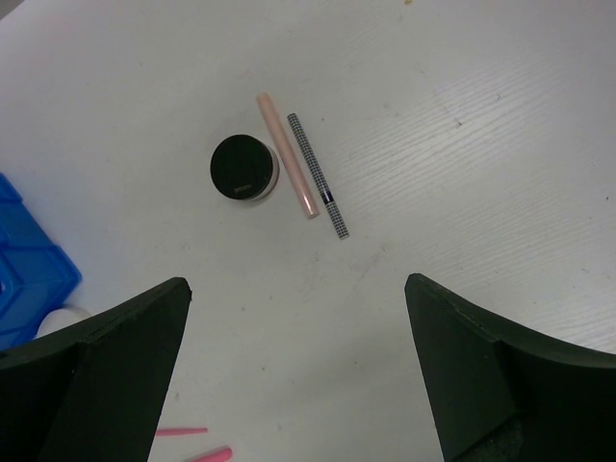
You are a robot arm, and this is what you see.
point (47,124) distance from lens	0.452 meters
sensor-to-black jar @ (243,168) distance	0.355 meters
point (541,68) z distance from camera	0.313 meters
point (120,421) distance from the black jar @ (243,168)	0.281 meters
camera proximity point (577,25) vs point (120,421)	point (120,421)
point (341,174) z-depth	0.358 meters
